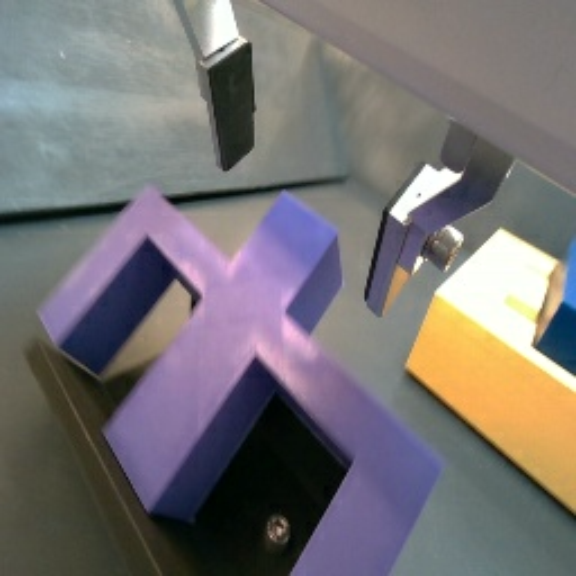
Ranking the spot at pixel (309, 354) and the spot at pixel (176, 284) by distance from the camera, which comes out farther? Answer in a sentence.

Of the spot at pixel (309, 354) and the spot at pixel (176, 284), the one farther from the camera is the spot at pixel (176, 284).

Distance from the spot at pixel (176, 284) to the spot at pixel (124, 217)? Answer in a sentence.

The spot at pixel (176, 284) lies at a distance from the spot at pixel (124, 217) of about 90mm.

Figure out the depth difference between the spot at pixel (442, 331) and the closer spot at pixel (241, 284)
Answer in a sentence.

The spot at pixel (442, 331) is more remote from the camera than the spot at pixel (241, 284) by 97mm.

